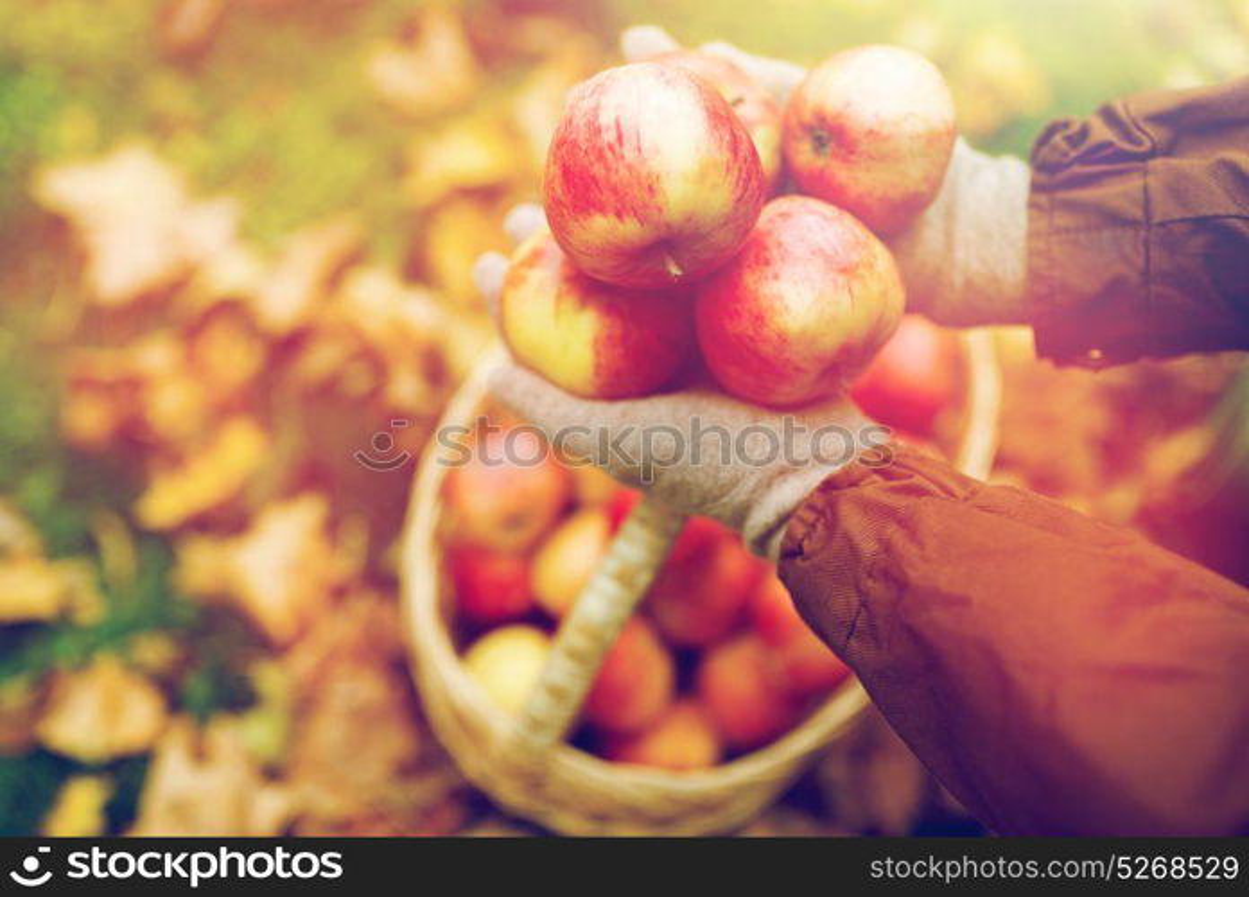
The red apple at x=650, y=178 appears at a camera distance of 0.43 m.
For the red apple at x=650, y=178, the width is 0.08 m.
